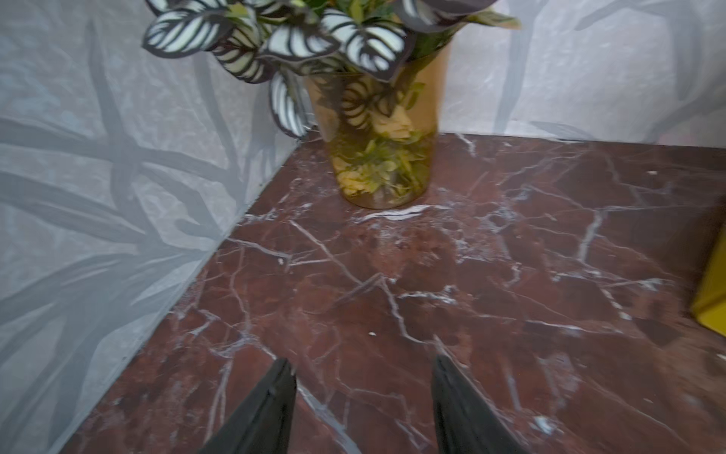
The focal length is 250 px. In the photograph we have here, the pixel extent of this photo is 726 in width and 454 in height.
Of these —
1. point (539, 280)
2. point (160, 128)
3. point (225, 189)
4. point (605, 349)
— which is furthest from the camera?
point (225, 189)

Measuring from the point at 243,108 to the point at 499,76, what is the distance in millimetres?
410

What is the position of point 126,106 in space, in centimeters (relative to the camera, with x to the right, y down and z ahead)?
(-26.2, -12.4, 28.2)

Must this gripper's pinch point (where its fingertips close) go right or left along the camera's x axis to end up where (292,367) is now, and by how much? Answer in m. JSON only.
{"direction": "left", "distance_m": 0.063}

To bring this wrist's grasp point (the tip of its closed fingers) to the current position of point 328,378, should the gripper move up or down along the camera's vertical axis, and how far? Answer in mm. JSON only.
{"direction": "down", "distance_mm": 75}

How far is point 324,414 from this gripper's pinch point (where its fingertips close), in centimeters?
14.9

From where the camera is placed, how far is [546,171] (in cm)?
34.3

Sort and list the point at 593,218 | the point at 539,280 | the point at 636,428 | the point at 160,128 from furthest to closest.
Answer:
the point at 160,128, the point at 593,218, the point at 539,280, the point at 636,428

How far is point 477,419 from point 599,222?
32.9 centimetres

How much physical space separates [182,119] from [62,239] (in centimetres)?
18.0

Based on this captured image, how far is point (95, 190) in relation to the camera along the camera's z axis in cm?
26.8

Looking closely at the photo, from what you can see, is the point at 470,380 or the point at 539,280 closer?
the point at 470,380

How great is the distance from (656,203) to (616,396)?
227 mm

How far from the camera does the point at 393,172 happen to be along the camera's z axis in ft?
1.023

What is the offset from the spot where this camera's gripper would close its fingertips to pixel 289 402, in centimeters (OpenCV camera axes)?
(-2.6, 0.9, -0.4)

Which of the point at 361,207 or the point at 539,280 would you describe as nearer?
the point at 539,280

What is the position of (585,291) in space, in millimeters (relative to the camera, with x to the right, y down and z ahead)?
(212, 58, 240)

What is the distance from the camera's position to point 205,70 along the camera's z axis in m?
0.359

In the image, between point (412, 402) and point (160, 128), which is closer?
point (412, 402)

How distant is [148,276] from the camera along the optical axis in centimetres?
32.7

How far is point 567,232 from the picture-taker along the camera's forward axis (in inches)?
11.11

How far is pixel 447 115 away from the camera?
44.4 cm

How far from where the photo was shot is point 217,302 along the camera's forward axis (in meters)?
0.285

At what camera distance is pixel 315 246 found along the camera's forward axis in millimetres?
317

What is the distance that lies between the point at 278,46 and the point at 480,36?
0.352 metres

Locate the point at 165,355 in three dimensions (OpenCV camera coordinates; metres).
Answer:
(-0.197, 0.122, 0.256)

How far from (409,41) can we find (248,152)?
1.210 ft
